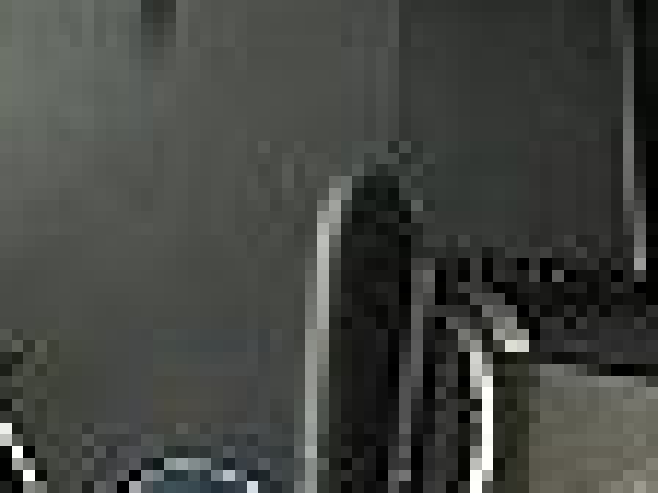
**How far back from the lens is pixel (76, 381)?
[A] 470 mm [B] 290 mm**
[A]

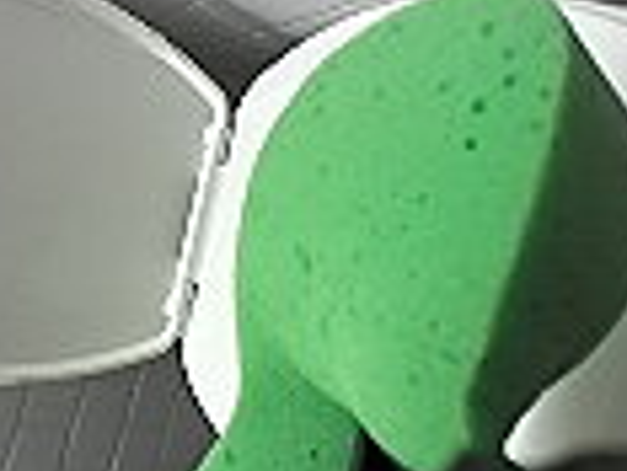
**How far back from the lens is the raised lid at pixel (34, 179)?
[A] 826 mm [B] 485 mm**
[B]

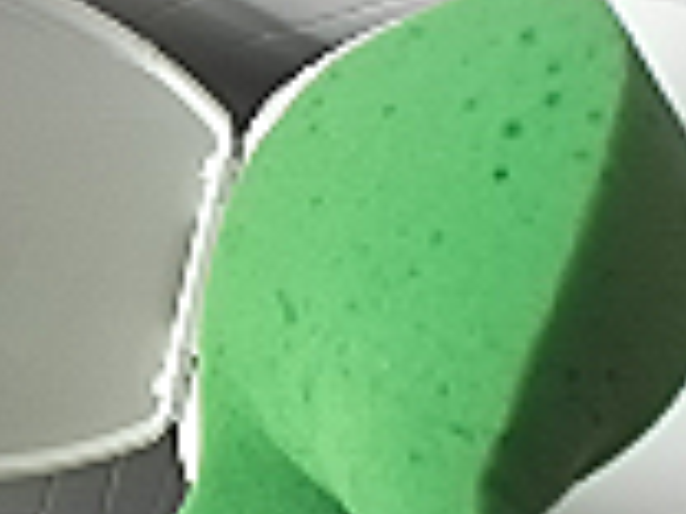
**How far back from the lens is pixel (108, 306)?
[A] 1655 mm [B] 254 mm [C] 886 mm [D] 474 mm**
[D]

